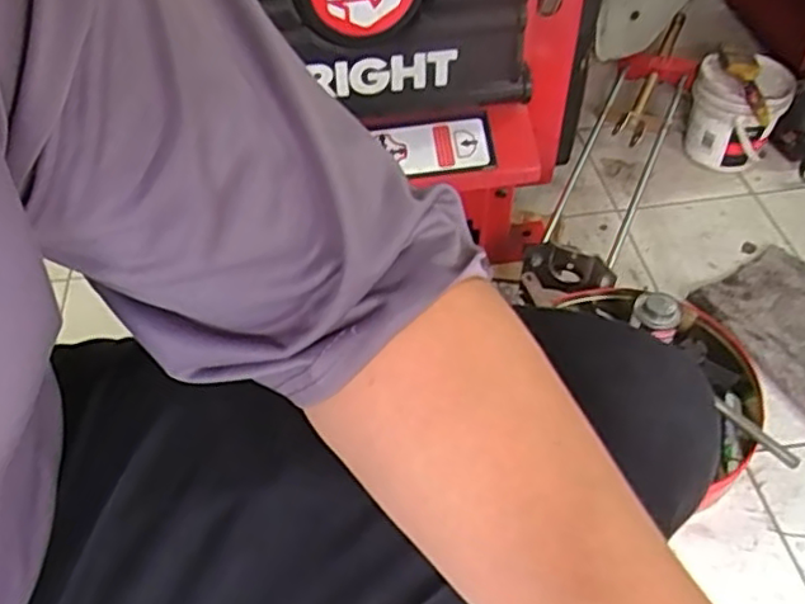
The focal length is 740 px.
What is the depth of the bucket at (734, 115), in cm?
109.1
